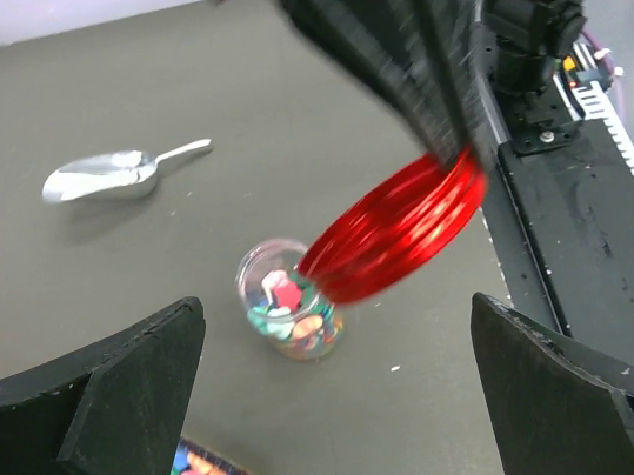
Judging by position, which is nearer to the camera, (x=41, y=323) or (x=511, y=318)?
(x=511, y=318)

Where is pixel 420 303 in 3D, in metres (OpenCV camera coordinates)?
(0.098, 0.063, 0.431)

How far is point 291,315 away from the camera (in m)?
0.345

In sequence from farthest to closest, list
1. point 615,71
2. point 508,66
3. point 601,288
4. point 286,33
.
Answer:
point 286,33 → point 615,71 → point 508,66 → point 601,288

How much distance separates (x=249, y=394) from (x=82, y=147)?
15.04 inches

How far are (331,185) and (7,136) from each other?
1.444ft

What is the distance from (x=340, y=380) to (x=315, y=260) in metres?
0.293

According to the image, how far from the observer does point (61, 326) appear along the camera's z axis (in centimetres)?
48.0

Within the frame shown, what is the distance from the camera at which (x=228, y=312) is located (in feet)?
1.503

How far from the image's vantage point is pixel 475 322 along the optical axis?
14.1 cm

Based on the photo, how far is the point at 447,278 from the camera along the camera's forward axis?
438mm

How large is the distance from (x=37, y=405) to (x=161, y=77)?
0.619m

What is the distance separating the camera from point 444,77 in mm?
116

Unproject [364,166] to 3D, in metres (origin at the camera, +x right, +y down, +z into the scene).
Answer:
(0.052, -0.078, 0.508)

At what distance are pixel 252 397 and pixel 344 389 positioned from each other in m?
0.085

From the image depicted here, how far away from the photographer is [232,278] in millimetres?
473

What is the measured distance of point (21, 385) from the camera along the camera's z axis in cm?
8.0

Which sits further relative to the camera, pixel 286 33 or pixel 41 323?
pixel 286 33

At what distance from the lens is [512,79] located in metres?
0.483

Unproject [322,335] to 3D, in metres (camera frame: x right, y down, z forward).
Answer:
(0.005, 0.080, 0.372)

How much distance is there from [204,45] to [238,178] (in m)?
0.229

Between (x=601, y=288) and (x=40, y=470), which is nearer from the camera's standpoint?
(x=40, y=470)

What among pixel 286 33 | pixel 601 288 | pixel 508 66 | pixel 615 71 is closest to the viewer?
pixel 601 288
